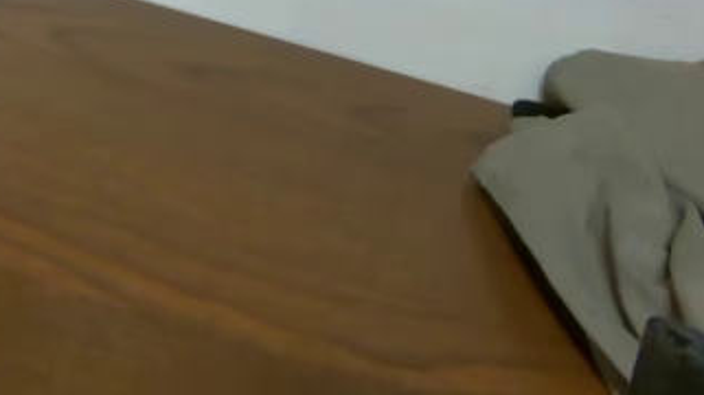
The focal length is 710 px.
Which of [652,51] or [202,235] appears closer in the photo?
[202,235]

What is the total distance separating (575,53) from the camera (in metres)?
0.59

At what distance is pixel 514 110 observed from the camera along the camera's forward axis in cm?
60.9

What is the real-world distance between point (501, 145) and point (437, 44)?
148 millimetres

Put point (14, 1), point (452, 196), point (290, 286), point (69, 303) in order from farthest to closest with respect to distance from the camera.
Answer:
1. point (14, 1)
2. point (452, 196)
3. point (290, 286)
4. point (69, 303)

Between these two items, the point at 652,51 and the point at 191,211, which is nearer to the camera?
the point at 191,211

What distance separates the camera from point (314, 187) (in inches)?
17.51

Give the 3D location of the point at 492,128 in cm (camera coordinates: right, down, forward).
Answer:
(11.0, -5.6, 57.9)

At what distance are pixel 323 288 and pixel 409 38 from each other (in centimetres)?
29.9

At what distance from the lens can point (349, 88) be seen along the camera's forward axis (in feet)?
1.87

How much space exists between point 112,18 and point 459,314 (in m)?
0.36

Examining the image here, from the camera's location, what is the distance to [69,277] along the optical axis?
0.33m

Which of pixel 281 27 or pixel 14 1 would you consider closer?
pixel 14 1

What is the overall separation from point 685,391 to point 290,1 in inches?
21.51

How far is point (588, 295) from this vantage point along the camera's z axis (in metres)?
0.39

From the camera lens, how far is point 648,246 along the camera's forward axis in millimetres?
399

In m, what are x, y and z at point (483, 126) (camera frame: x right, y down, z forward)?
(0.103, -0.058, 0.579)

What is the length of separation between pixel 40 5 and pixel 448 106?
13.49 inches

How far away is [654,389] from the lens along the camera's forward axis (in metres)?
0.10

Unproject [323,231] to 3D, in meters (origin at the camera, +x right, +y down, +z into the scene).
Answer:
(-0.017, 0.019, 0.412)

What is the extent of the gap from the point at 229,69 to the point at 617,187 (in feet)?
0.94

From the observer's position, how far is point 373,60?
2.018ft

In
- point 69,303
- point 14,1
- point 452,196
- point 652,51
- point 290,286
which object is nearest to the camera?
point 69,303
